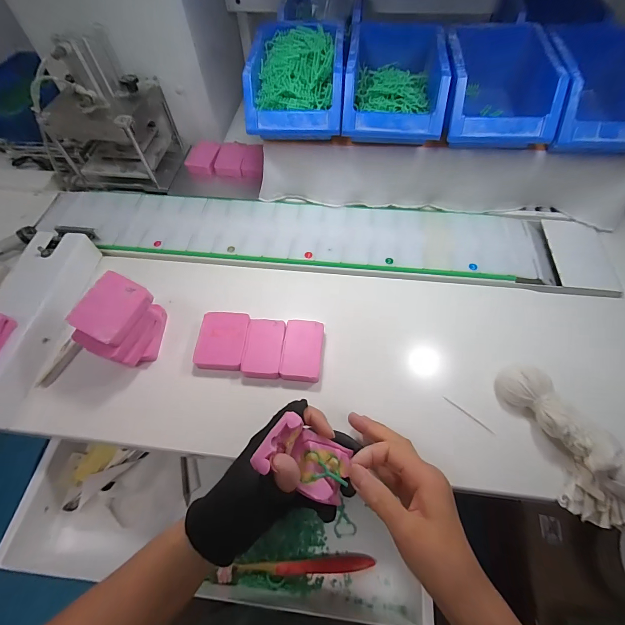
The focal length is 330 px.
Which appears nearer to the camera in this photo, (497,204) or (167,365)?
(167,365)

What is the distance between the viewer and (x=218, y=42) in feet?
1.970

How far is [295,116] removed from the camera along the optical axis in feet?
1.398

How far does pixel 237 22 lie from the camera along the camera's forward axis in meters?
0.632

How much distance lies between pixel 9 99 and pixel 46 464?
30.01 inches

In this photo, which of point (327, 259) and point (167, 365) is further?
point (327, 259)

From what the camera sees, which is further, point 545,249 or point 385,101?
point 545,249

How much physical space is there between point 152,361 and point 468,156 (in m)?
0.496

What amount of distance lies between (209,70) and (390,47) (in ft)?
1.033

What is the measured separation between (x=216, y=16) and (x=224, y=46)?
45 mm

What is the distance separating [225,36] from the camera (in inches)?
24.23

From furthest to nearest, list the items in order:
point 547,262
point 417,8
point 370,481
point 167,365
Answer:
point 417,8
point 547,262
point 167,365
point 370,481

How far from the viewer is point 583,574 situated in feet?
1.587

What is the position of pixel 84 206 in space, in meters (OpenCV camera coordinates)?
(-0.367, -0.171, 0.531)

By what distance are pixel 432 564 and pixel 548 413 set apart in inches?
7.95

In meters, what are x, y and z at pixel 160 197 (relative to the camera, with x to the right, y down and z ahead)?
(-0.255, -0.192, 0.552)

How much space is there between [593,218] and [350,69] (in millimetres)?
419

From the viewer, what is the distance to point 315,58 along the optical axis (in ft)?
1.396

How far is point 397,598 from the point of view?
0.362m

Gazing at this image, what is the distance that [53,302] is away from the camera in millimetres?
415

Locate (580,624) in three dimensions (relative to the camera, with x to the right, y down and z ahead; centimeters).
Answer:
(35.9, 41.8, 44.2)

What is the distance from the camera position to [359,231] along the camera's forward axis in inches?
19.61

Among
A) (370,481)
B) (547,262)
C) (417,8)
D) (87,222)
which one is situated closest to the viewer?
(370,481)
